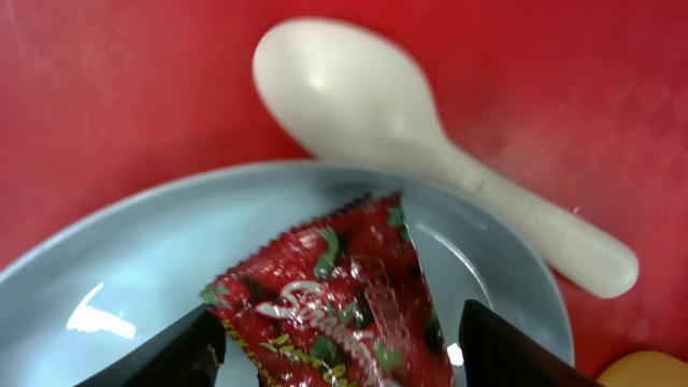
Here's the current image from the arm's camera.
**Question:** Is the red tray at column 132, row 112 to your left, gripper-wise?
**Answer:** Yes

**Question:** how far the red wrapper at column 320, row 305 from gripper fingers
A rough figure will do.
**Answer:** 1 centimetre

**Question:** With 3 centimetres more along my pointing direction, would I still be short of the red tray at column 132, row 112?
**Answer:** No

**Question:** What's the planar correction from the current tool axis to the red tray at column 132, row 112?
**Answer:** Left by 5.0 centimetres, up by 5.3 centimetres

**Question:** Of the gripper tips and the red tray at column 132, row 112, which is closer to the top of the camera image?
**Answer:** The red tray at column 132, row 112

